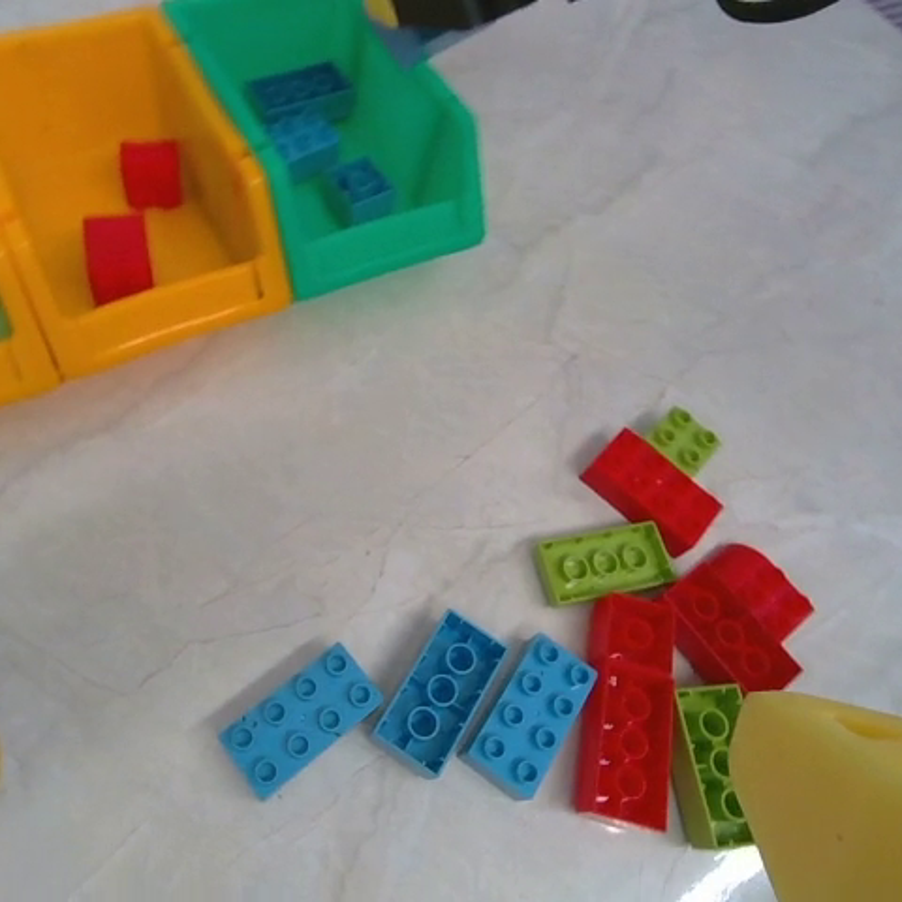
Prompt: Which way, and how far, should the hand shift sideways to be centered on the small blue brick near (521, 737) in cm? Digits only. Count left as positive.
Response: -6.9

Prompt: gripper axis vs the blue lego near (303, 136): inside 2.5 cm? (yes/no)
Response: No

Prompt: Along the gripper's forward direction, how far do the fingertips have left to the small blue brick near (521, 737) in cm? Digits only.
Response: 15.7

Prompt: Robot self-check: advance 99 cm in gripper direction; still short of the blue lego near (303, 136)? (yes/no)
Response: No

